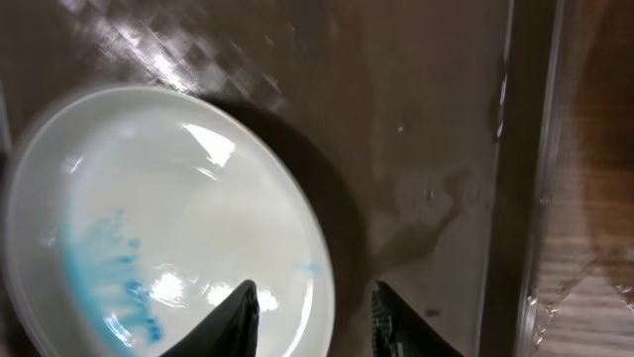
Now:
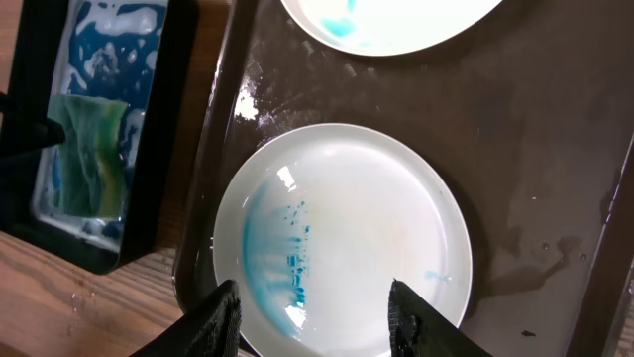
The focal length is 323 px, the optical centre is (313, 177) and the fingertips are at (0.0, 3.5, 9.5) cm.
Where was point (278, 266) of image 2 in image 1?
[117, 298]
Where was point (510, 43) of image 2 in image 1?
out of view
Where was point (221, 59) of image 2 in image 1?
out of view
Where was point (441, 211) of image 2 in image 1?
[281, 184]
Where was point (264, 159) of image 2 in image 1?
[45, 159]
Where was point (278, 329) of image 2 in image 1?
out of view
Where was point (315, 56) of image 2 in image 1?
out of view
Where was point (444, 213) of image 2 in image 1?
[285, 185]
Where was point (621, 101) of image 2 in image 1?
out of view
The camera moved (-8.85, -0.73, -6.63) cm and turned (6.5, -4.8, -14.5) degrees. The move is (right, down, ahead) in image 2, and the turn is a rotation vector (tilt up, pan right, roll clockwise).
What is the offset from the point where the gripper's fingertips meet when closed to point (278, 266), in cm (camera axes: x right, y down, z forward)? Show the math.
Match in image 1: (117, 298)
Lens distortion: small
With the camera's turn undone = (117, 298) rotated by (-6.5, 4.8, 14.5) degrees = (117, 284)
Shift in x = 117 − 278 = -161 px
Pixels from centre = 117 − 313 = -196 px
Depth = (focal length × move right − pixels from centre × move ahead) / shift = (323 × (-8.85) − (-196) × (-6.63)) / (-161) = (-2858.55 − 1299.48) / (-161) = -4158.03 / (-161) = 25.8 cm
Right of the camera = (x − centre x) × depth / focal length = (278 − 313) × 25.8 / 323 = -2.8 cm
Down from the camera = (y − centre y) × depth / focal length = (266 − 177) × 25.8 / 323 = 7.1 cm
From the fingertips = (right, down, depth) − fingertips = (-2.8, 7.1, 25.8) − (0.0, 3.5, 9.5) = (-2.8, 3.6, 16.3) cm
Between the fingers? no
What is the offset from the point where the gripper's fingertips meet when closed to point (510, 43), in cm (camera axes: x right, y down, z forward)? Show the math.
Match in image 1: out of view, so can't triangulate
Estimated depth ≈ 20.9 cm
Right of the camera ≈ 12.9 cm
Down from the camera ≈ -8.8 cm
From the fingertips = (right, down, depth) − fingertips = (12.9, -8.8, 20.9) − (0.0, 3.5, 9.5) = (12.9, -12.3, 11.4) cm
Between the fingers? no
